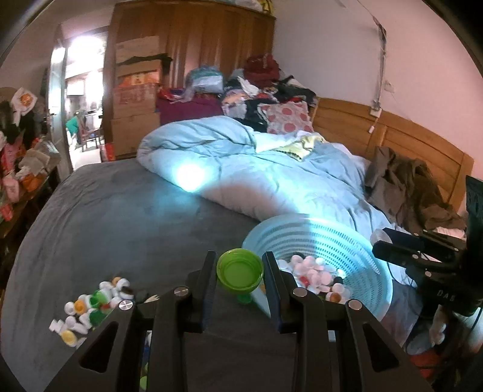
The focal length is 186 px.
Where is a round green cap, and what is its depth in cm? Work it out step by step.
Pixel: (240, 270)
Opposite edges: (217, 262), (260, 283)
Size in pixels = √((260 - 217)² + (283 - 262)²) = 48 px
Real size ≈ 3.1 cm
Depth = focal length · real size / size in pixels = 186 · 3.1 / 48 = 12.0 cm
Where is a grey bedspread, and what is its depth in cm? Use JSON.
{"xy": [127, 217], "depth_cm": 55.8}
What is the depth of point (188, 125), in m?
0.849
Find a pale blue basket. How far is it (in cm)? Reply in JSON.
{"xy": [346, 241], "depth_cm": 44.7}
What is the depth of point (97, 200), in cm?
60.7
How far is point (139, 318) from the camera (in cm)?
6.2
